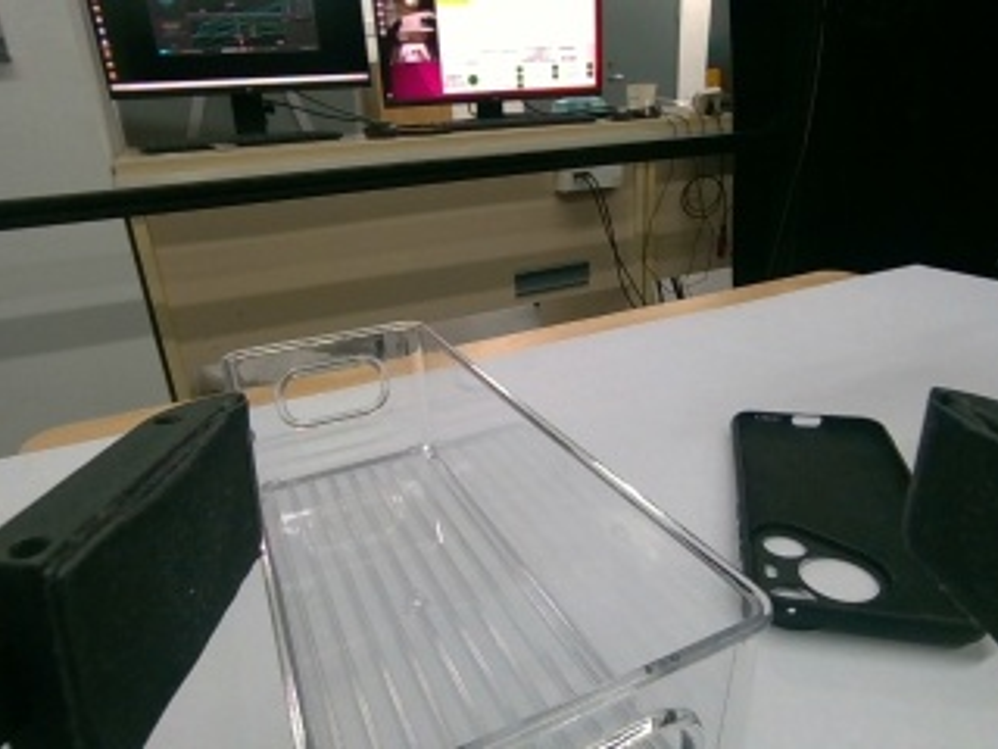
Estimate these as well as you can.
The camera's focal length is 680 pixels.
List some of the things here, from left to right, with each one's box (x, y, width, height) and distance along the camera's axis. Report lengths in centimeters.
computer monitor: [84, 0, 287, 134], 160.0 cm
clear plastic bin: [225, 325, 545, 424], 27.9 cm
computer monitor: [371, 0, 231, 119], 177.8 cm
black phone case: [733, 412, 249, 234], 31.5 cm

